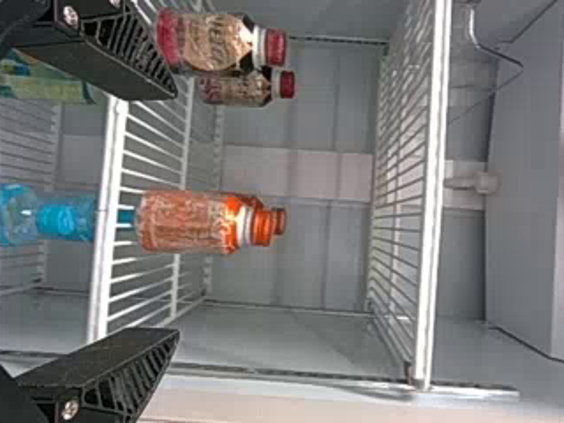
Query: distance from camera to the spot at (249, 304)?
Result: About 65.2 centimetres.
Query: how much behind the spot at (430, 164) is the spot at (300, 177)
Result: About 34.8 centimetres.
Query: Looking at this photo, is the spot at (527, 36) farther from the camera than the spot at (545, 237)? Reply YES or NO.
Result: YES.
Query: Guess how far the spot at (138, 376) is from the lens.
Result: About 13.7 centimetres.
